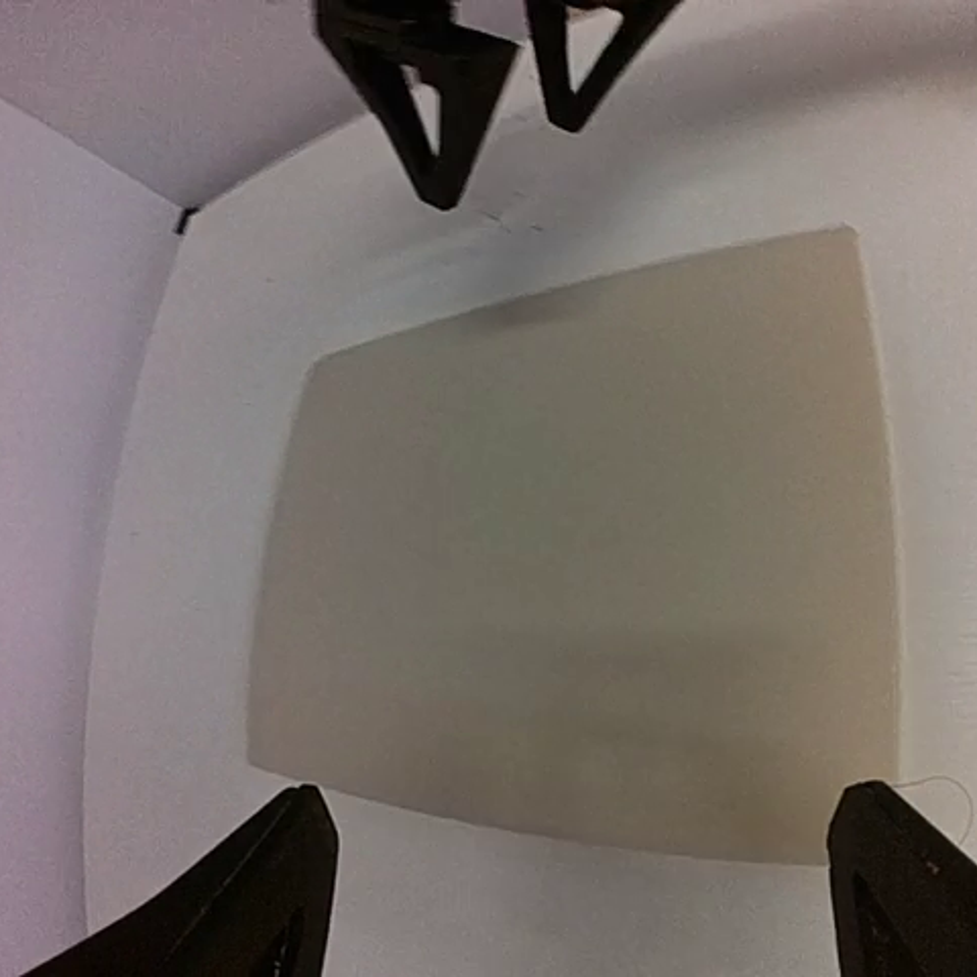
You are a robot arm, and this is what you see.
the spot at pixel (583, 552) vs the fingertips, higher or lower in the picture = higher
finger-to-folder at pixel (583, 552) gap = 18.4 centimetres
